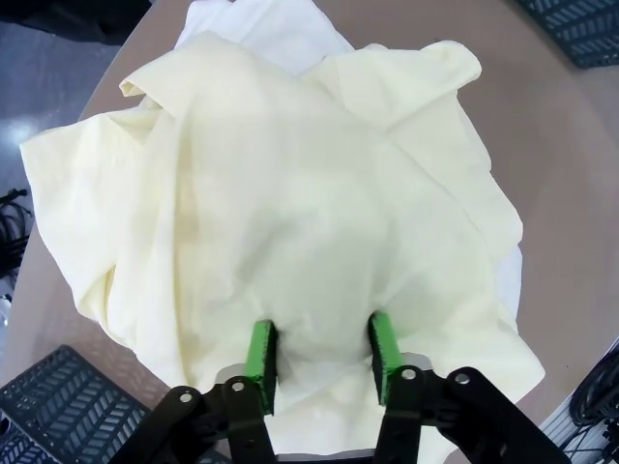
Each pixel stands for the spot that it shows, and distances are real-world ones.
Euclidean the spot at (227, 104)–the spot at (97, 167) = 63 mm
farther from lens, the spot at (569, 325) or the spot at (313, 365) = the spot at (569, 325)
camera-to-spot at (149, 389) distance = 310 mm
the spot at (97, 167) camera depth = 126 mm
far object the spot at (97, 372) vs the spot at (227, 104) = the spot at (97, 372)
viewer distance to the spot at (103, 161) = 126 mm
